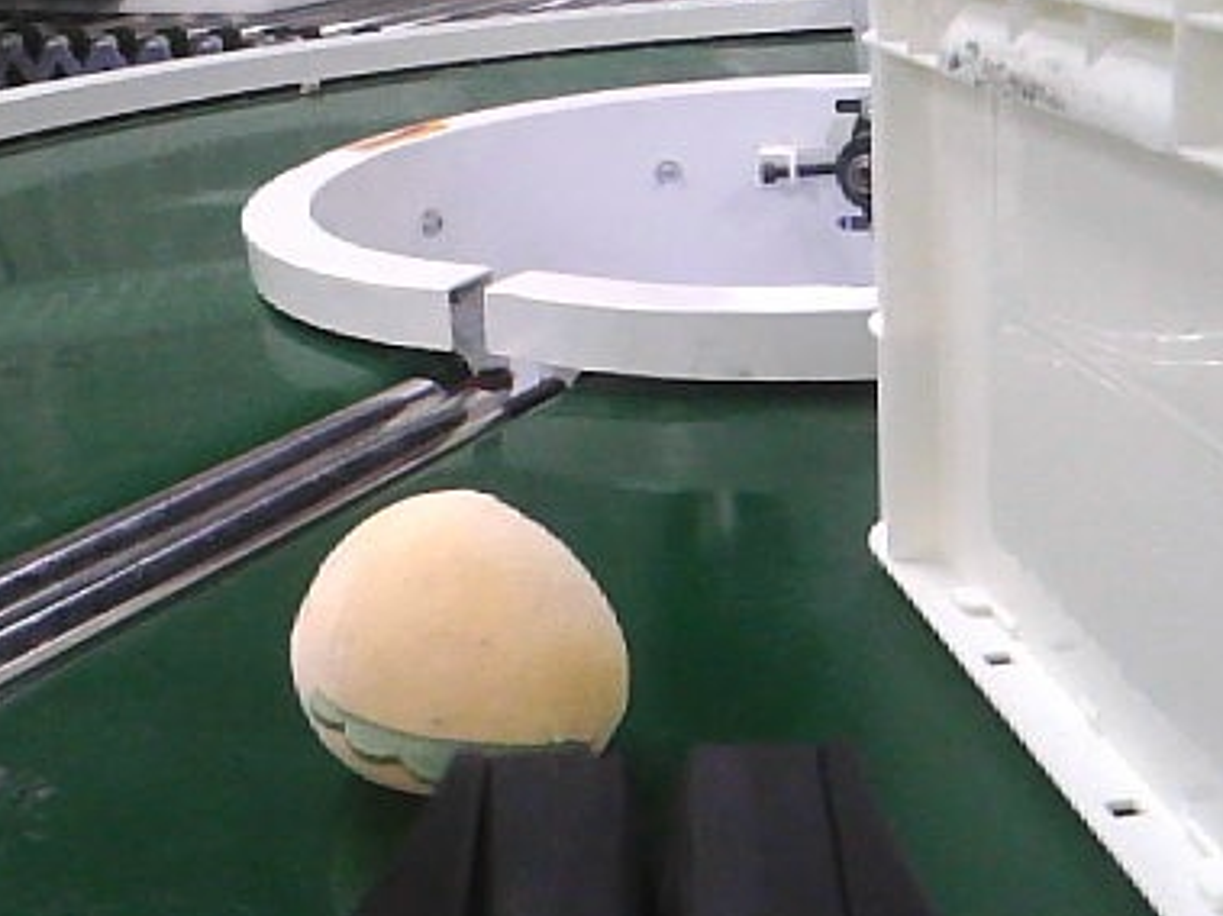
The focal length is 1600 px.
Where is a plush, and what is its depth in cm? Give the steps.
Pixel: (459, 640)
Edge pixels: (291, 676), (608, 599)
Apparent span = √((608 − 291)² + (676 − 599)²) = 326 px
Real span ≈ 8.3 cm
Distance from the camera = focal length × real span / apparent span = 1600 × 8.3 / 326 = 40.7 cm
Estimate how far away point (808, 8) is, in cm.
176.6
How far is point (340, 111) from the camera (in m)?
1.534
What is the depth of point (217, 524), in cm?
60.7
